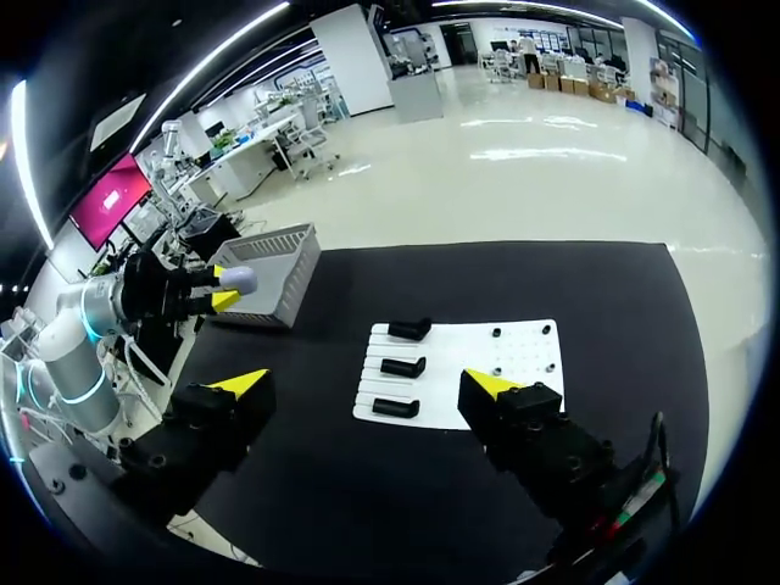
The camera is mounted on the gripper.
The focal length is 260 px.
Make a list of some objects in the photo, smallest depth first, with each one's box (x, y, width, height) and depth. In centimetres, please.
white plastic board: [353, 319, 211, 111], 31.2 cm
gray plastic basket: [210, 224, 111, 104], 63.0 cm
white office chair: [285, 98, 55, 81], 265.9 cm
white desk: [388, 72, 56, 51], 300.5 cm
white desk: [180, 115, 117, 91], 316.8 cm

